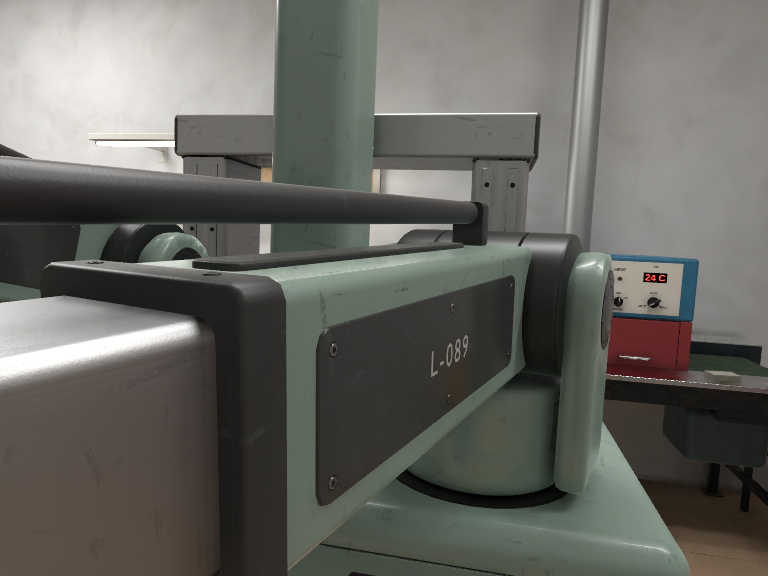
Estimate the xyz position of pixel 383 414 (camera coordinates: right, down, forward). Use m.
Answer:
(0.000, 0.045, 0.186)

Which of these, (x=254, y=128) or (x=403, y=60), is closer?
(x=254, y=128)

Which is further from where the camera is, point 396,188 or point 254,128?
point 396,188

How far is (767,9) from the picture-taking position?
2450 millimetres

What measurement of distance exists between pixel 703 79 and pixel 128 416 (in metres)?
3.070

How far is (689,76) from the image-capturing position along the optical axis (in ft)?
8.328

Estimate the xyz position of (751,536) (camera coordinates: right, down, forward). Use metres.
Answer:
(1.552, 1.050, 2.224)

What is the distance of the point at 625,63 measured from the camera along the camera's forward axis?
259.1 cm

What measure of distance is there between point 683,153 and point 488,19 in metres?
1.182

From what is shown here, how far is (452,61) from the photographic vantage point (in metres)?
2.760

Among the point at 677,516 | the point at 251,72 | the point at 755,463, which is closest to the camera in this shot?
the point at 755,463

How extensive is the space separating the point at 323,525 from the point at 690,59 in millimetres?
3036

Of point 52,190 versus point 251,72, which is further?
point 251,72

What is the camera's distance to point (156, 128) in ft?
10.309

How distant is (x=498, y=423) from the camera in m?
0.349

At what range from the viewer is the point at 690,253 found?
260.0cm

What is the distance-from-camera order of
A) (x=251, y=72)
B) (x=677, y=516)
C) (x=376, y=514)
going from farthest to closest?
(x=251, y=72), (x=677, y=516), (x=376, y=514)

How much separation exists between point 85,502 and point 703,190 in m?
2.991

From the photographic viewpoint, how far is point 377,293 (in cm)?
17.8

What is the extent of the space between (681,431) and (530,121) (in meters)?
2.019

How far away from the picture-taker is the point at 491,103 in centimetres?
273.7

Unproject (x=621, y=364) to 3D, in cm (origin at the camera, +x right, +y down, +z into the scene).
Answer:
(88.7, 28.6, 196.6)

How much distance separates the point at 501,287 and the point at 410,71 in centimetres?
276.8
